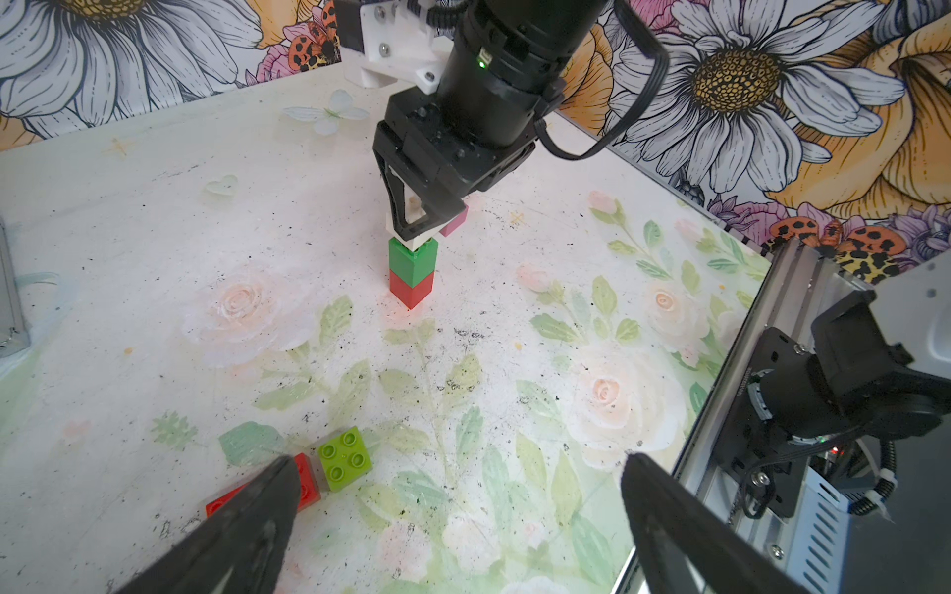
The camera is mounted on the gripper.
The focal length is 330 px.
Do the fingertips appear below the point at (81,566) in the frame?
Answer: No
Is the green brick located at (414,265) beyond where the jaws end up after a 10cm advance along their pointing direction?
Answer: Yes
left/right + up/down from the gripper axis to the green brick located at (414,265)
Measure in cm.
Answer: left by 4.5 and down by 2.7
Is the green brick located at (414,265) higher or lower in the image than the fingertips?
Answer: Higher
